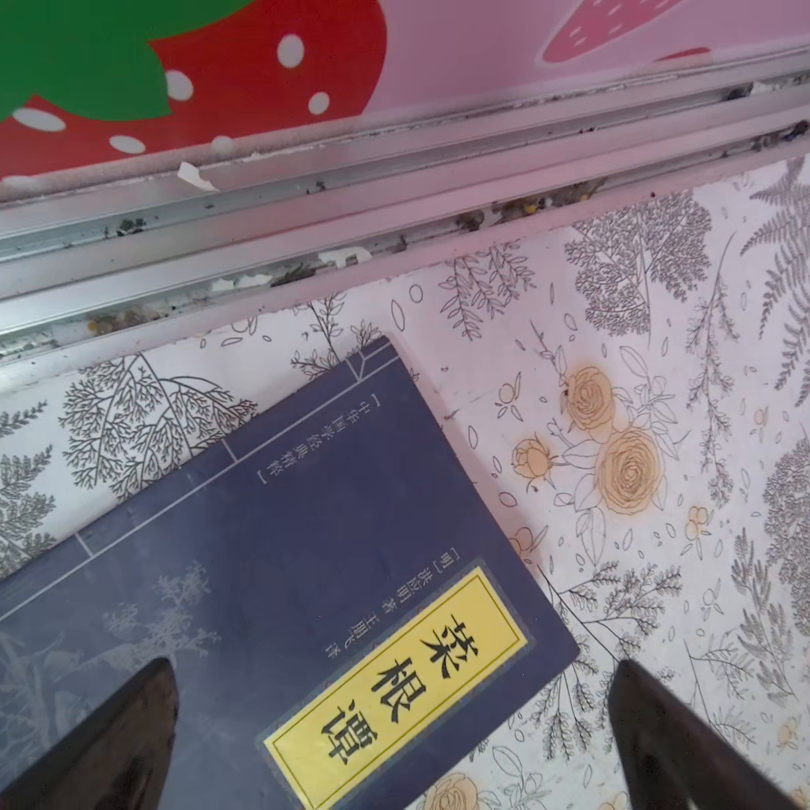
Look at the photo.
Input: If the robot visits the yellow label at x=395, y=692 first and then the aluminium rail at x=257, y=210, which way does it travel between them, right or left?
(1) right (2) left
Output: 2
Input: Is a small rightward camera yaw a good way to centre the aluminium rail at x=257, y=210?
(1) no (2) yes
Output: 1
Input: If each object's y is its pixel distance from the top edge of the image, which is farther from zero, the yellow label at x=395, y=692 or the aluminium rail at x=257, y=210?
(1) the aluminium rail (2) the yellow label
Output: 2
